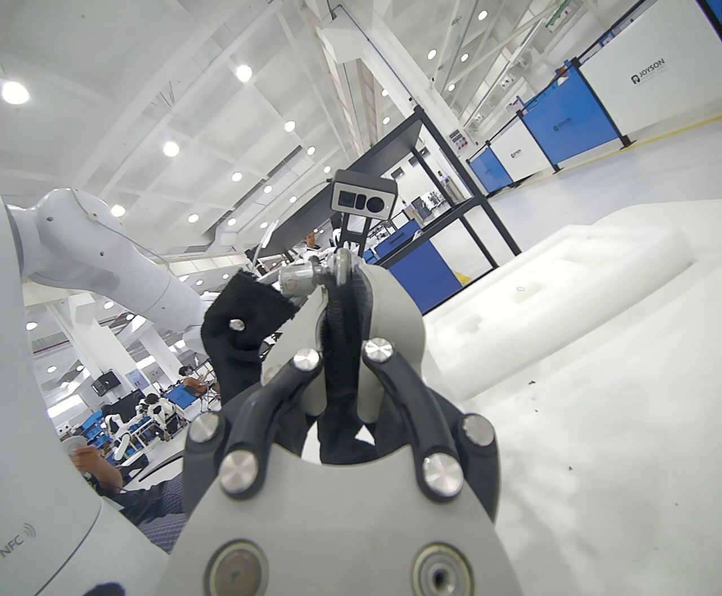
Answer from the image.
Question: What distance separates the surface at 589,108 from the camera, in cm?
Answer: Somewhere near 257.5 centimeters.

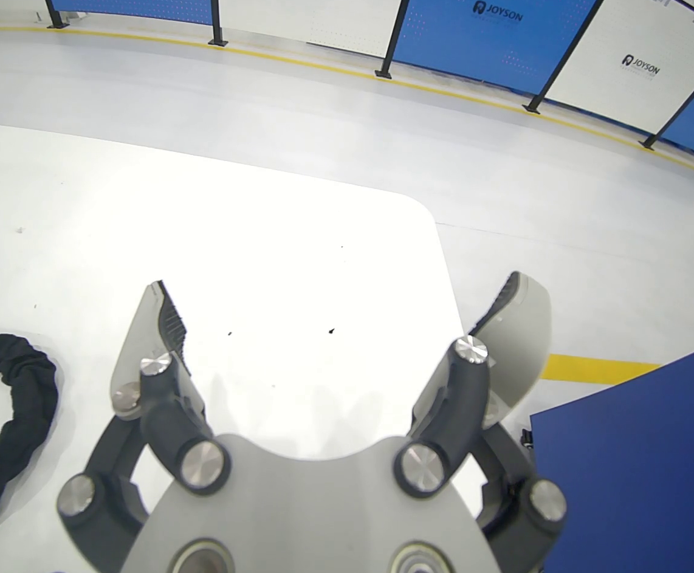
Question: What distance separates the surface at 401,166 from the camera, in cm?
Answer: Somewhere near 161.5 centimeters.

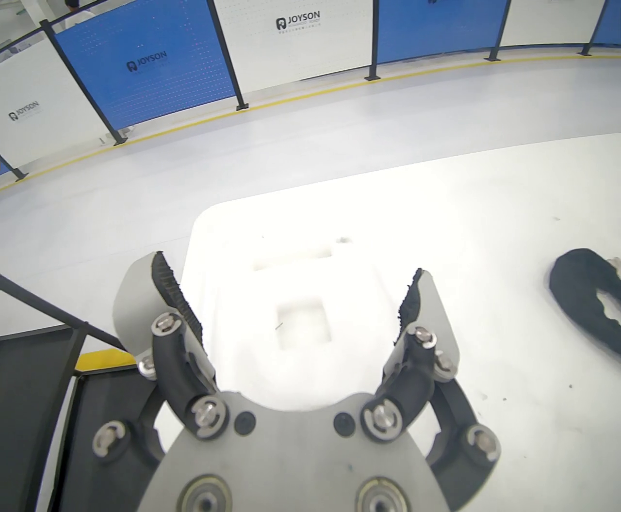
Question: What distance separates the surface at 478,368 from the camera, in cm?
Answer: Somewhere near 20.3 centimeters.

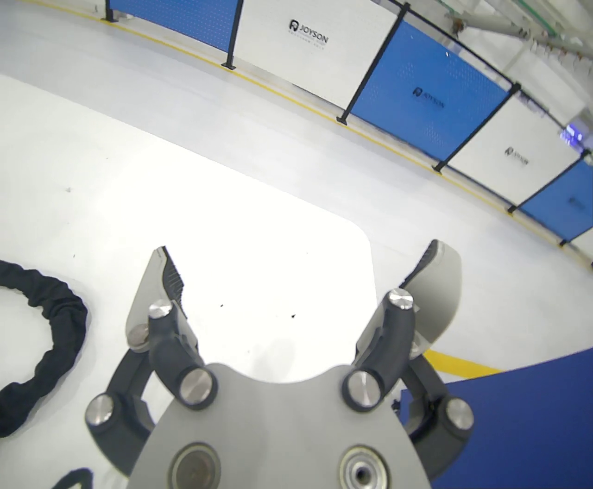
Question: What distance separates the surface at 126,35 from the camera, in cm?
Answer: Somewhere near 208.2 centimeters.

